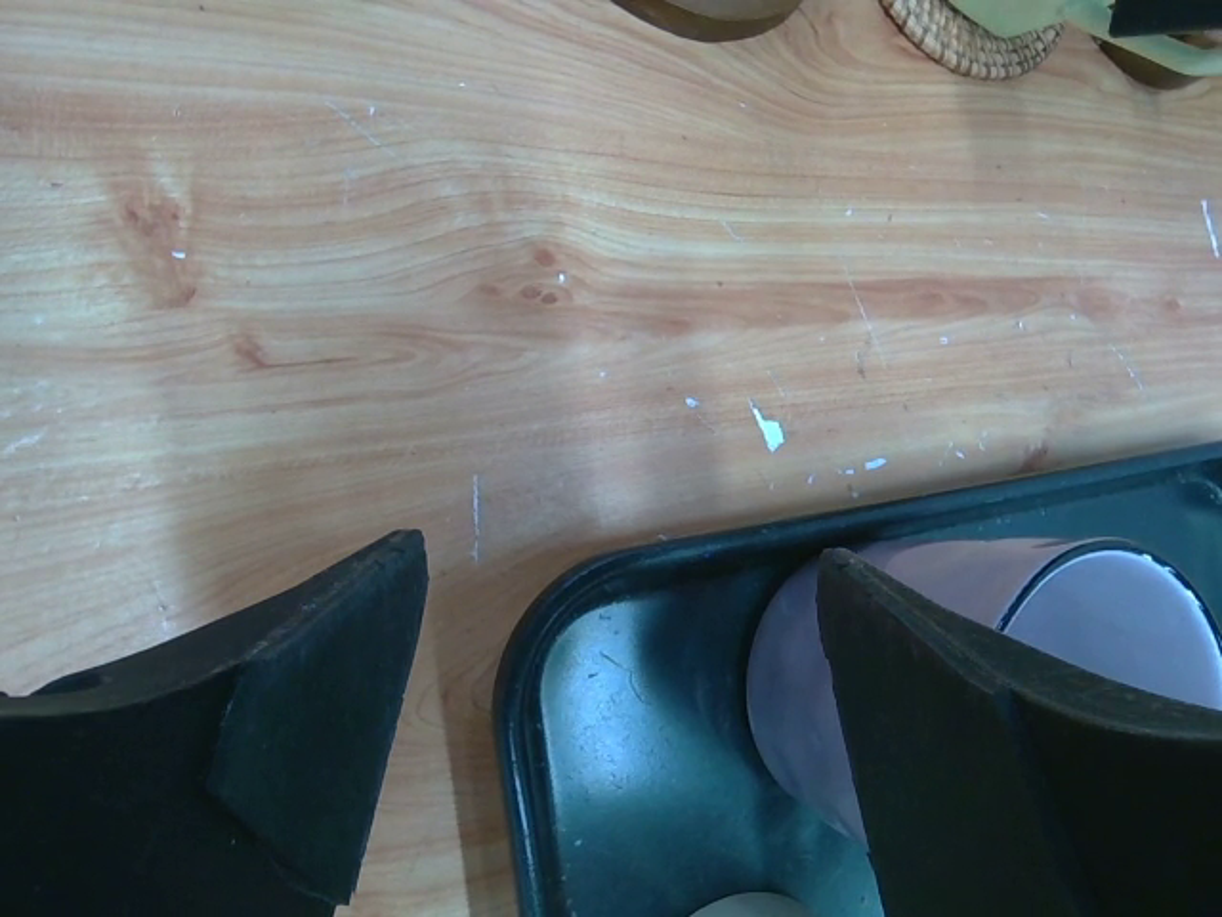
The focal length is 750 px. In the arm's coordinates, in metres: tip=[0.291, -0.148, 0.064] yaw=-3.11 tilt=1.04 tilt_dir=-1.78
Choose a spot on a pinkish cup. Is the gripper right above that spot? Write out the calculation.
Pinkish cup: pixel (1100, 606)
Going straight down, the gripper lands at: (544, 556)
Error right in the image ~ 0.123 m
Error up in the image ~ -0.009 m
Image right, in the arm's axes = (cos(yaw), sin(yaw)) = (cos(-3.11), sin(-3.11)) = (-1.000, -0.032)
Image up, in the arm's axes = (-sin(yaw), cos(yaw)) = (0.032, -1.000)
Move = error right * image right + error up * image up = 0.123 * (-1.000, -0.032) + (-0.009) * (0.032, -1.000) = (-0.123, 0.005) m
Target = tip + move = (0.291, -0.148) + (-0.123, 0.005) = (0.168, -0.143) m
Length of the move = sqrt((-0.123)**2 + 0.005**2) = 0.123 m
Lined up (within 0.02 m)? 0.123 >= 0.02, so no
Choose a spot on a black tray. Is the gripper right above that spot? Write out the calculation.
Black tray: pixel (646, 807)
Going straight down, the gripper lands at: (544, 556)
Error right in the image ~ 0.032 m
Error up in the image ~ -0.068 m
Image right, in the arm's axes = (cos(yaw), sin(yaw)) = (cos(-3.11), sin(-3.11)) = (-1.000, -0.032)
Image up, in the arm's axes = (-sin(yaw), cos(yaw)) = (0.032, -1.000)
Move = error right * image right + error up * image up = 0.032 * (-1.000, -0.032) + (-0.068) * (0.032, -1.000) = (-0.034, 0.067) m
Target = tip + move = (0.291, -0.148) + (-0.034, 0.067) = (0.257, -0.081) m
Length of the move = sqrt((-0.034)**2 + 0.067**2) = 0.075 m
Lined up (within 0.02 m)? 0.075 >= 0.02, so no
